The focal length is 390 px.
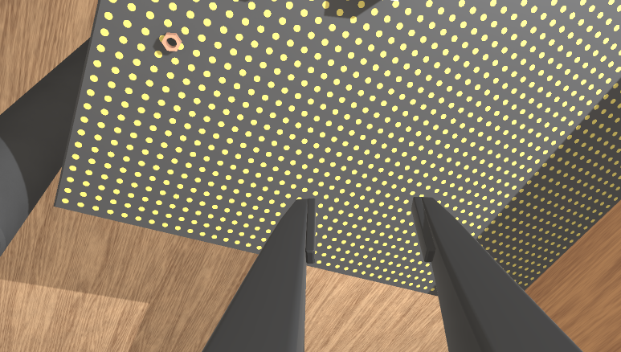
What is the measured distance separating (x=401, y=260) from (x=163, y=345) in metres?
1.337

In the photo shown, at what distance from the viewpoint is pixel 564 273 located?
609mm

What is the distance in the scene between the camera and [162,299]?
4.542 feet

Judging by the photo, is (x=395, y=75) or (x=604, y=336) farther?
(x=604, y=336)

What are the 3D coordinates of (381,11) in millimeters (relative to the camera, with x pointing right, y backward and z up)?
(62, -335, 143)

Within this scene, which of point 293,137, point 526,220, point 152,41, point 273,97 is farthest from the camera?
point 526,220

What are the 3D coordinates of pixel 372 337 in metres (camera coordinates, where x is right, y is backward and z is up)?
(0.277, -1.728, -0.719)

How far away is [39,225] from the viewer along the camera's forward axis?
1137 millimetres

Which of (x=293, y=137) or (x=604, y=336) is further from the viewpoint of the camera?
(x=604, y=336)

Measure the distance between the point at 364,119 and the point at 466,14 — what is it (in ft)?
0.431

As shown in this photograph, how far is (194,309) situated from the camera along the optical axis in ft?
4.727

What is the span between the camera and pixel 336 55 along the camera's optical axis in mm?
350

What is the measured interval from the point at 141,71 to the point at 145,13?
48 mm

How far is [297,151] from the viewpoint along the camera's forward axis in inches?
15.77

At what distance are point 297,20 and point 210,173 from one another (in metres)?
0.173

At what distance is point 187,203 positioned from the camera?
416 millimetres

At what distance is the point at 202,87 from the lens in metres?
0.349
